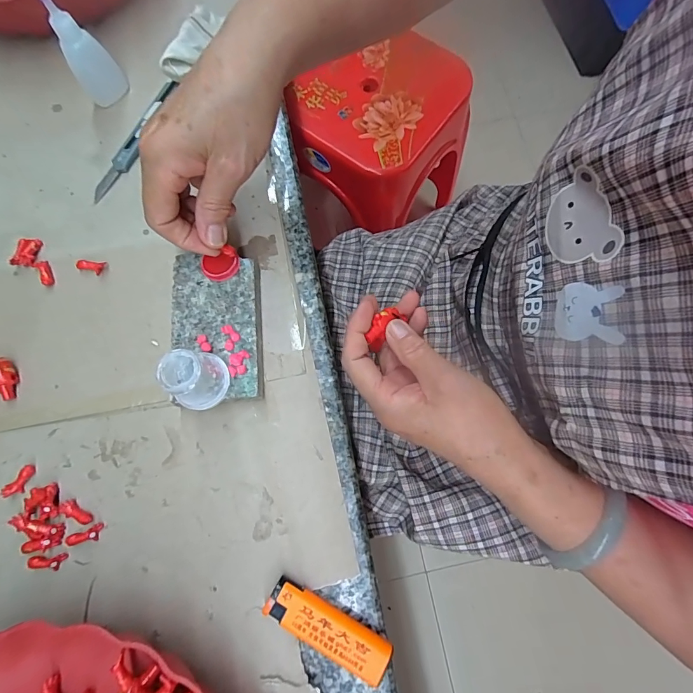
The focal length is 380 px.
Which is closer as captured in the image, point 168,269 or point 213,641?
point 213,641

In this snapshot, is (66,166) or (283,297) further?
(66,166)

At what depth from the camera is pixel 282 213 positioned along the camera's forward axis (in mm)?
312

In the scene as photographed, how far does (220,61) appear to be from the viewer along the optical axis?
0.644ft

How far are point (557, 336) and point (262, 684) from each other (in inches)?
10.76

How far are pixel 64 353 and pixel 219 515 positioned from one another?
16.9 cm

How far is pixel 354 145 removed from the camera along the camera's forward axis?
2.025 feet

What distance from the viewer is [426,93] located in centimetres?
64.8

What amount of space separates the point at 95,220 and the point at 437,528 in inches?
14.77

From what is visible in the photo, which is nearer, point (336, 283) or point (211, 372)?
point (211, 372)

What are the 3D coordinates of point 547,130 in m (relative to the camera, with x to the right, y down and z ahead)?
(0.704, -0.758, 1.336)

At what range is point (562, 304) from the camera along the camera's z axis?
0.220 metres

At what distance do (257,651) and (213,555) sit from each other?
0.062m

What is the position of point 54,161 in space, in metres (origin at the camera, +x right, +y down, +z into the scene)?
(-0.253, -0.160, 0.330)

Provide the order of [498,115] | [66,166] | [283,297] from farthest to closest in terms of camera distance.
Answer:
[498,115], [66,166], [283,297]

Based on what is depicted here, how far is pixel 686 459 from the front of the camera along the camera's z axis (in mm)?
169

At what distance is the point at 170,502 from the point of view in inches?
10.24

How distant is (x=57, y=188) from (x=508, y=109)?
1397 mm

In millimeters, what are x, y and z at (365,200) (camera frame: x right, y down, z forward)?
(35, -260, 678)

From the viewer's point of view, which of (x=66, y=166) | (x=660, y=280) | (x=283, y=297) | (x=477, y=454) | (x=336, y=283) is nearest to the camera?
(x=660, y=280)

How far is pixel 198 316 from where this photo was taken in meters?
0.273

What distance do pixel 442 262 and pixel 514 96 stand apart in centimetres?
120.2

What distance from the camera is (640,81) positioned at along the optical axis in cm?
18.4
